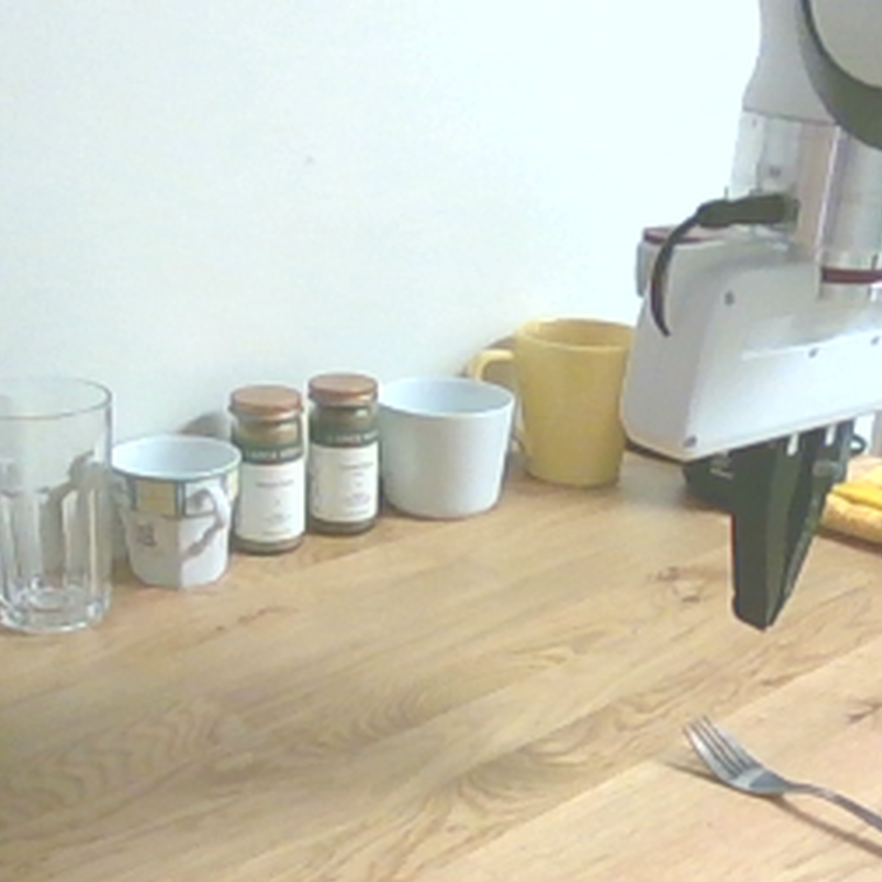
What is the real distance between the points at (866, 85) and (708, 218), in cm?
10.5
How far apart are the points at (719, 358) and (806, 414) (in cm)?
7.3
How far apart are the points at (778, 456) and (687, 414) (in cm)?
8.2
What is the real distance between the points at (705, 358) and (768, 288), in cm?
4.0
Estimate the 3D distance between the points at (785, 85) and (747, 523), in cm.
18.9
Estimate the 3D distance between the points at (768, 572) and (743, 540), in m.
0.018
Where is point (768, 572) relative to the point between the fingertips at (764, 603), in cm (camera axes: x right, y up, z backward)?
-0.3, 1.4, 2.2
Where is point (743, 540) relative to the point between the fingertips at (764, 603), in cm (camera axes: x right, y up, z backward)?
-1.4, 2.9, 1.7
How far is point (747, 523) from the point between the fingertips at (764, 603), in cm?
4.6
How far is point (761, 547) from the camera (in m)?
0.621
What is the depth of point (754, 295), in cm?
52.5
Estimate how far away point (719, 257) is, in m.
0.515
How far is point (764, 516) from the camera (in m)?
0.611
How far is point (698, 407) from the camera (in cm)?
52.8
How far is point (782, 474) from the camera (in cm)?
59.5
